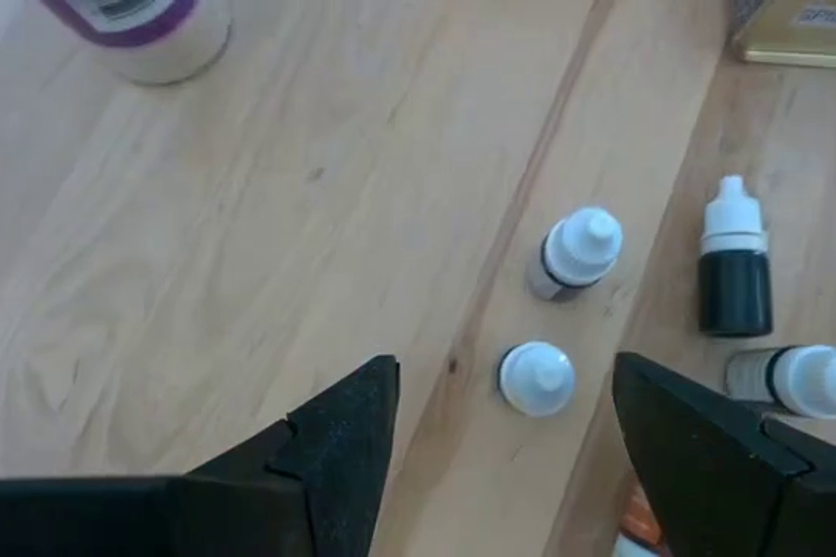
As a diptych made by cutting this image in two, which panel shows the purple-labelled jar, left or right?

left

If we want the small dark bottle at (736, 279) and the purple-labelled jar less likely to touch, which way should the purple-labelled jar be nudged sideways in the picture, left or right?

left

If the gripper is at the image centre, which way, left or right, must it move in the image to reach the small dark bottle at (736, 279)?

right

